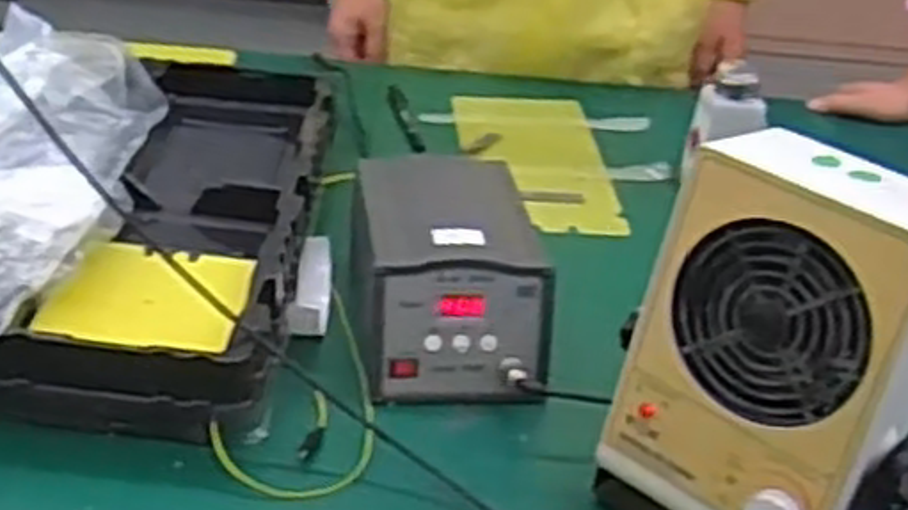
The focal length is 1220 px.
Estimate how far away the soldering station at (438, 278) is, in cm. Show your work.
Opposite edges: (451, 155), (451, 402)
Physical size ≈ 18.7 cm
Size in pixels = 402 − 155 = 247 px
Distance = focal length × physical size / size in pixels = 1220 × 18.7 / 247 = 92.4 cm
